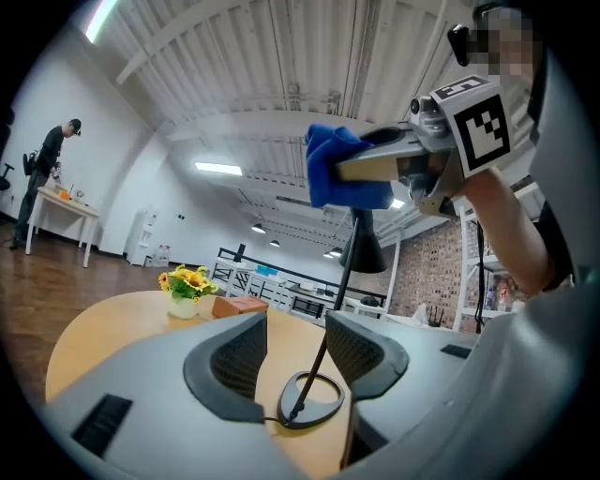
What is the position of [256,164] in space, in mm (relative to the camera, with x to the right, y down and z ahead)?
(-1003, -1692, 2943)

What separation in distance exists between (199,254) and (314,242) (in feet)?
12.953

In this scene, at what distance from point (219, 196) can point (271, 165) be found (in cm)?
270.0

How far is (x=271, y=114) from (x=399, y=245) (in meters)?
3.739

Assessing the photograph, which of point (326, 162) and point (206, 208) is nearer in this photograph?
point (326, 162)

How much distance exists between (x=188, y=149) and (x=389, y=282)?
6.175 metres

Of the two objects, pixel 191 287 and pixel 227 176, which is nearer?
pixel 191 287

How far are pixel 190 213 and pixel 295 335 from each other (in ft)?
14.392

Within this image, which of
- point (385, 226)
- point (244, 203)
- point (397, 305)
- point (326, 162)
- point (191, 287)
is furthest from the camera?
point (244, 203)

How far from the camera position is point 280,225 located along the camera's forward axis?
5138mm

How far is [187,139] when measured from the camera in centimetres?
234.2

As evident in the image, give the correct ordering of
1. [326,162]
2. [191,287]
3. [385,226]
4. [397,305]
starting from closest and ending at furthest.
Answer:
[326,162], [191,287], [397,305], [385,226]

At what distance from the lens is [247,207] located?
5087 millimetres

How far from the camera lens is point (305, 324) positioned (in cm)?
74.6

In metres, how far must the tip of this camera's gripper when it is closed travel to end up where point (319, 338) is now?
0.666

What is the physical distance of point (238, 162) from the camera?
2.998 meters

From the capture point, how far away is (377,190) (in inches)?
5.82

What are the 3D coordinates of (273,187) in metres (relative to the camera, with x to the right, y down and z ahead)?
(-0.685, -1.282, 3.439)

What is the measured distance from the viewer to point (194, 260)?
3.921 m

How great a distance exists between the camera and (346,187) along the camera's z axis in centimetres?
15.6

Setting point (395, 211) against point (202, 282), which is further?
point (395, 211)

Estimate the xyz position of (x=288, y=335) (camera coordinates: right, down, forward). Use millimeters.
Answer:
(-54, 437, 563)

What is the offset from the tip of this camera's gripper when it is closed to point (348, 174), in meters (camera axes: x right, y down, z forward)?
(0.046, -0.125, 0.036)

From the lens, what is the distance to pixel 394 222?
3.008 metres

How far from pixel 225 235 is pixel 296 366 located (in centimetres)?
572.4

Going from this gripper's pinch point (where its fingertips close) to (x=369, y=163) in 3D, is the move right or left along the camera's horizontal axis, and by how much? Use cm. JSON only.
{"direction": "right", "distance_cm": 6.2}

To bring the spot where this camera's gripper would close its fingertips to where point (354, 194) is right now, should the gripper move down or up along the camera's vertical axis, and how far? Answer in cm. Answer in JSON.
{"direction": "up", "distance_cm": 10.5}
